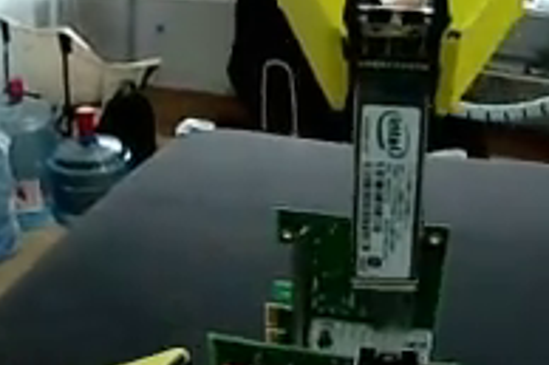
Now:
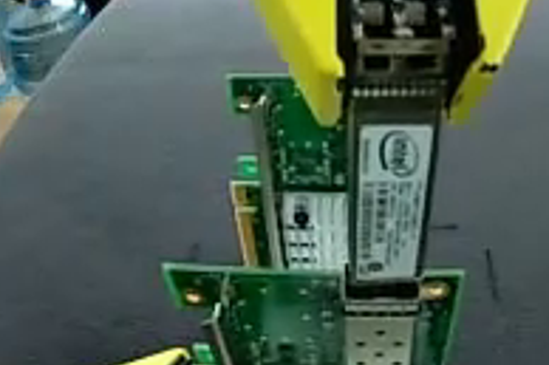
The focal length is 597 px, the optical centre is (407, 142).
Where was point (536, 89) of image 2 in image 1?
out of view
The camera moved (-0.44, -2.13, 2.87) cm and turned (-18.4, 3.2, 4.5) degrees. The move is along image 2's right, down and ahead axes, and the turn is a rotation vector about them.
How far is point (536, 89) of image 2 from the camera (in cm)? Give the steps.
Match in image 1: out of view, so can't triangulate
Depth ≈ 46.4 cm
